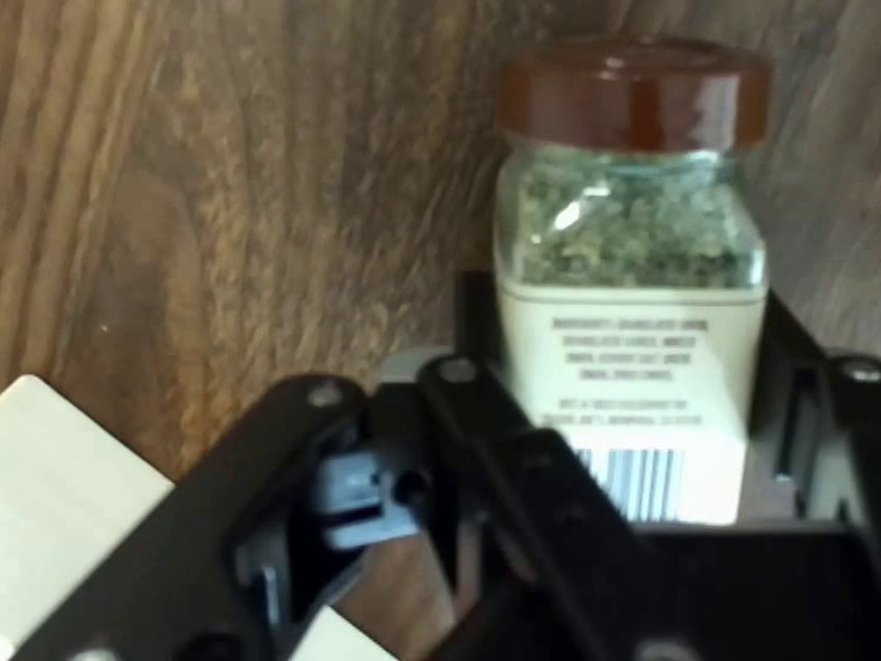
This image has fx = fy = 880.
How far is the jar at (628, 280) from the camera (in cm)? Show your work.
Actual size ≈ 4.3 cm
Endpoints: (495, 280), (767, 282)
Apparent size = sqrt((767 - 495)^2 + (282 - 280)^2) = 272 px
Distance = focal length * actual size / apparent size = 880 * 4.3 / 272 = 13.9 cm
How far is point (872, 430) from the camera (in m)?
0.105
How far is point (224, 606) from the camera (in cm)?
8.5
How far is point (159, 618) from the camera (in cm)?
8.1
